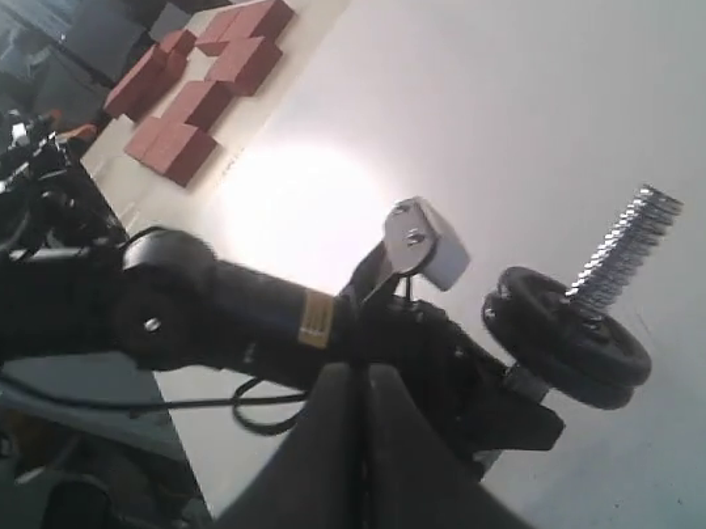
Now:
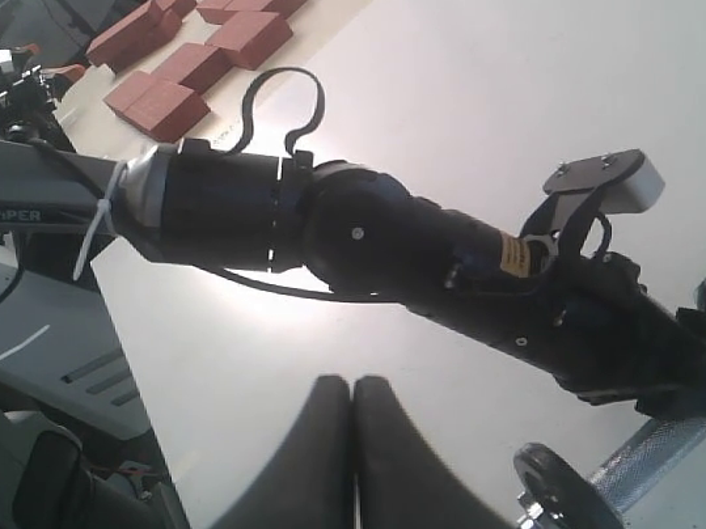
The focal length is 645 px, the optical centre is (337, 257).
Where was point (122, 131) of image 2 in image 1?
[146, 176]
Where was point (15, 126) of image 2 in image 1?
[44, 193]
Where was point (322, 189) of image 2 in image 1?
moved
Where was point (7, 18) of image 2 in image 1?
[37, 86]
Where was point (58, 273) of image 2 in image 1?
hidden
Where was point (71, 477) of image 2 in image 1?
[103, 522]
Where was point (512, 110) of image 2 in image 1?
[479, 94]
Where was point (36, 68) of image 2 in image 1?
[51, 135]
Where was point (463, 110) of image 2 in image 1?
[434, 102]
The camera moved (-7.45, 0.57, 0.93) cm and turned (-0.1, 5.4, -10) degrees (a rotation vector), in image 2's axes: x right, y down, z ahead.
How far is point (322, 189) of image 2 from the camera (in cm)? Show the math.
Match in image 1: it moved, so can't triangulate
Depth by eye ≈ 29.7 cm
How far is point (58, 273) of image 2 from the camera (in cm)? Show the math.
Match in image 1: hidden, so can't triangulate
Depth by eye ≈ 168.6 cm
